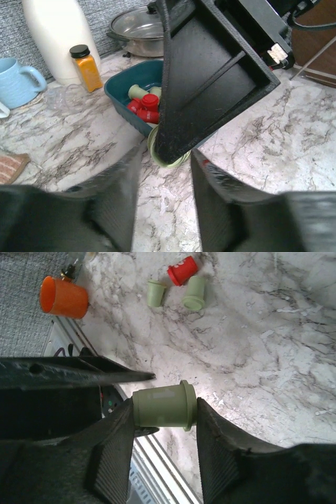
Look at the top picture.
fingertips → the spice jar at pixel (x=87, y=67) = 15.9 inches
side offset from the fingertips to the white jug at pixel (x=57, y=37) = 9.4 inches left
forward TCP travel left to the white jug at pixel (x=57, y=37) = 14.3 inches
